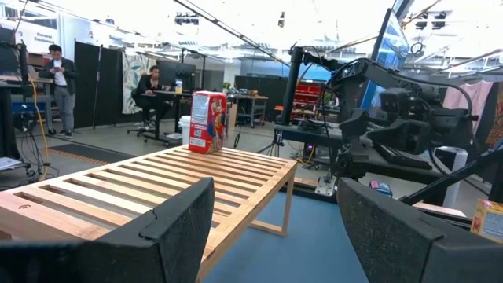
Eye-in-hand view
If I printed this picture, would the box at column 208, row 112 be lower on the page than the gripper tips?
no
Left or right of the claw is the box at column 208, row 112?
left
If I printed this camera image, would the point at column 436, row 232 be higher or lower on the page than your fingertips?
lower
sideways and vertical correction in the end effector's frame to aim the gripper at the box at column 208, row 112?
9.9 centimeters to the left / 5.7 centimeters down
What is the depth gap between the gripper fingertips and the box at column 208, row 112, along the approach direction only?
approx. 38.9 centimeters
